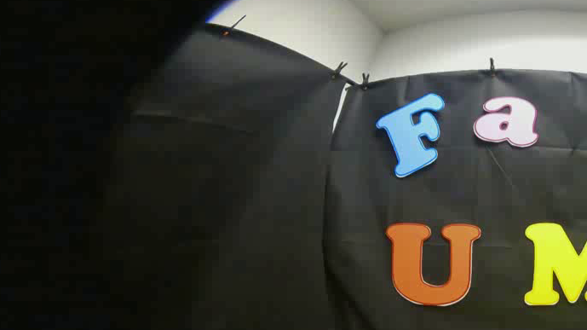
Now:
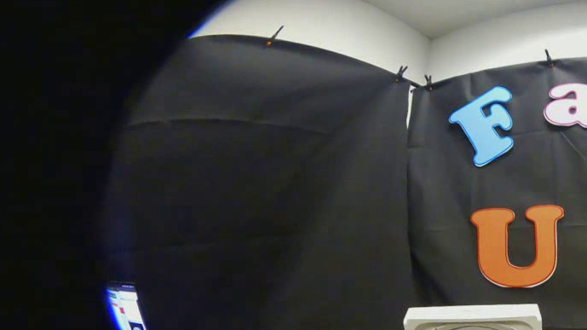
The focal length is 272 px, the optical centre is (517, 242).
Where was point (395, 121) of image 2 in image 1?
[323, 122]
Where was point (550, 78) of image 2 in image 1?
[488, 90]
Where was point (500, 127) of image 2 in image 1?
[427, 137]
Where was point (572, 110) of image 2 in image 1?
[503, 125]
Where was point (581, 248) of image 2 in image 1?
[496, 270]
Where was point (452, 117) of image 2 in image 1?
[380, 122]
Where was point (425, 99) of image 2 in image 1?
[358, 99]
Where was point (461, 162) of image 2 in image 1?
[382, 171]
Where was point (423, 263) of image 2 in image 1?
[337, 275]
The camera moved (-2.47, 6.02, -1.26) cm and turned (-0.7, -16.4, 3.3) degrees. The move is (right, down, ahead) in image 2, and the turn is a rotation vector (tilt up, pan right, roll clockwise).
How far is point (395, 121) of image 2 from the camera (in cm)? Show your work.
Same point in image 1: (323, 122)
Lens distortion: too large to triangulate
Depth by eye ~ 84.9 cm
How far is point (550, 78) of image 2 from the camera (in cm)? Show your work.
Same point in image 1: (488, 90)
Lens distortion: too large to triangulate
Depth by eye ~ 81.9 cm
